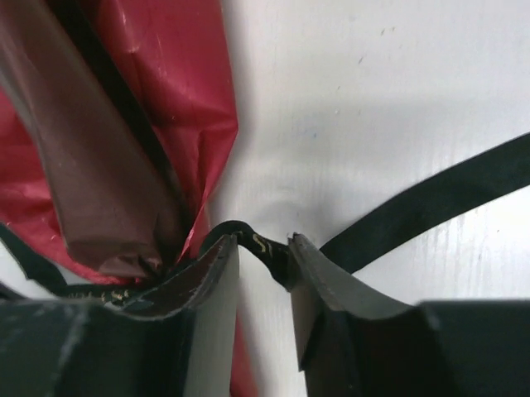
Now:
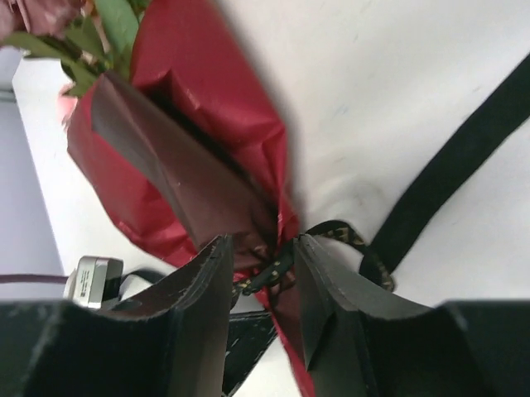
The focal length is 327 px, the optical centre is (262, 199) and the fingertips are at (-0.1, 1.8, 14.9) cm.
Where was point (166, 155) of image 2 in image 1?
[57, 112]
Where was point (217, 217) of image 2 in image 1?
[108, 219]
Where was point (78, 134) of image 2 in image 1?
out of view
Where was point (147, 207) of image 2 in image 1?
[5, 151]
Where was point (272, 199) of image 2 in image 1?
[188, 204]
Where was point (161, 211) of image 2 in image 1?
[26, 161]
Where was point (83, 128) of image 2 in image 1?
out of view
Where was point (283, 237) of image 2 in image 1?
[185, 256]
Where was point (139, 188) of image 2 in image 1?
[2, 121]
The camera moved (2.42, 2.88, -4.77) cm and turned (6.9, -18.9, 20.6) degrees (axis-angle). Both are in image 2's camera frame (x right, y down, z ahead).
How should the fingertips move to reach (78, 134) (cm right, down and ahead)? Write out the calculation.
In image 1: out of view, so can't triangulate
Depth by eye ≈ 25.8 cm
Right of the camera = (x - centre x) · depth / focal length = (78 - 262) · 25.8 / 327 = -14.5 cm
Down from the camera = (y - centre y) · depth / focal length = (134 - 199) · 25.8 / 327 = -5.1 cm
From the fingertips = (right, down, depth) - fingertips = (-14.5, -5.1, 25.8) - (-0.1, 1.8, 14.9) = (-14.4, -6.9, 10.9) cm
Between the fingers? no
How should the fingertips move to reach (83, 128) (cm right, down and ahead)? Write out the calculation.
In image 1: out of view, so can't triangulate
Depth by eye ≈ 24.8 cm
Right of the camera = (x - centre x) · depth / focal length = (83 - 262) · 24.8 / 327 = -13.6 cm
Down from the camera = (y - centre y) · depth / focal length = (128 - 199) · 24.8 / 327 = -5.4 cm
From the fingertips = (right, down, depth) - fingertips = (-13.6, -5.4, 24.8) - (-0.1, 1.8, 14.9) = (-13.5, -7.2, 9.9) cm
Between the fingers? no
